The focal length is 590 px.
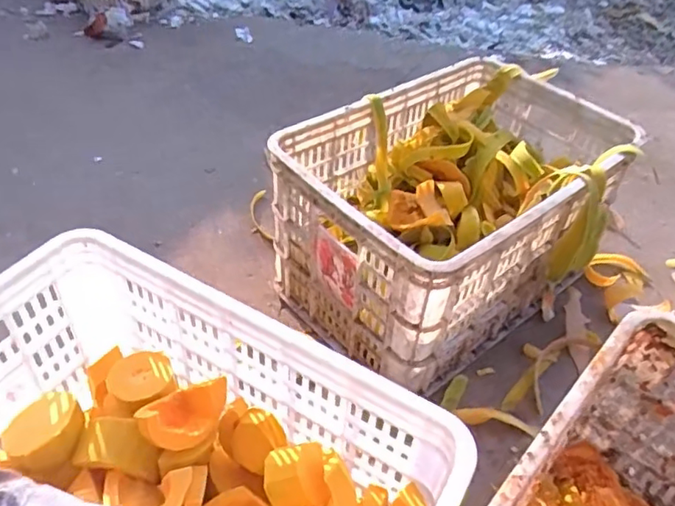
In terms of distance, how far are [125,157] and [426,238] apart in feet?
2.47

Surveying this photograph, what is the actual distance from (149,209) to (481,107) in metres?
0.70

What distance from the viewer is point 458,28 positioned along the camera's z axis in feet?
7.64

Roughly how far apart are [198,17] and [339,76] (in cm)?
50.9

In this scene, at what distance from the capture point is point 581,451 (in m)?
0.80

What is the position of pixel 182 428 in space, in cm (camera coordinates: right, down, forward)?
(-18.2, 20.6, 68.9)

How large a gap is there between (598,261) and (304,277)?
586 mm

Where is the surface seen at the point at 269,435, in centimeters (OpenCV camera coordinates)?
(-8.0, 21.4, 68.7)

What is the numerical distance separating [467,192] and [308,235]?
300 mm

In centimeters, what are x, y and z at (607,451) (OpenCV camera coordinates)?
(36.4, 26.7, 79.0)

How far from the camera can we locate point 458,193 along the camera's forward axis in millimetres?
994

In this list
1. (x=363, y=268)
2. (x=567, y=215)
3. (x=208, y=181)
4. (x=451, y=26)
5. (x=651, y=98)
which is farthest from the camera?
(x=451, y=26)

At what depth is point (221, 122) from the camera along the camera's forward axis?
1418mm

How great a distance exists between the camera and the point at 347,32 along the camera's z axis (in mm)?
1966

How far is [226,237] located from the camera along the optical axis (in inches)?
44.51

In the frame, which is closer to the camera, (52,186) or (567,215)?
(567,215)

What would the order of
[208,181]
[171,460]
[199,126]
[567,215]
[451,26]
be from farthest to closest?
[451,26] > [199,126] > [208,181] > [567,215] > [171,460]

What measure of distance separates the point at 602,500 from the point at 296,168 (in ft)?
1.87

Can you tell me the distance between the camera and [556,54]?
2289 mm

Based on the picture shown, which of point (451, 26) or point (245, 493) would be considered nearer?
point (245, 493)

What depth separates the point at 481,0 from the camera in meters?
2.67

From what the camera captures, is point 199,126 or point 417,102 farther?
point 199,126

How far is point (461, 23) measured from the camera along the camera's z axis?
237.5cm
